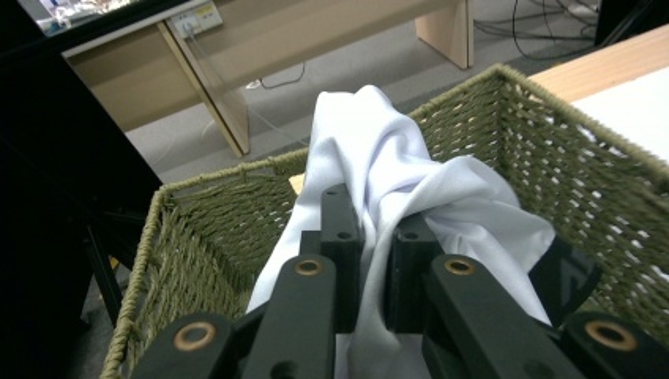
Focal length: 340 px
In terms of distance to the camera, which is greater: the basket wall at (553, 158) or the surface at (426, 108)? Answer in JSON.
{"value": "surface at (426, 108)"}
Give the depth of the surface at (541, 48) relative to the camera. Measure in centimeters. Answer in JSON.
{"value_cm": 160.4}
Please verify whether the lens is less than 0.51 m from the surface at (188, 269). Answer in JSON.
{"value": true}
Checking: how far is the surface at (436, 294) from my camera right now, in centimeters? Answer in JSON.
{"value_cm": 6.9}
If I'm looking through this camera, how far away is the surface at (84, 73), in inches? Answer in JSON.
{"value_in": 55.8}
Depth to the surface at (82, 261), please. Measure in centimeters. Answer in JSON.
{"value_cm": 111.2}
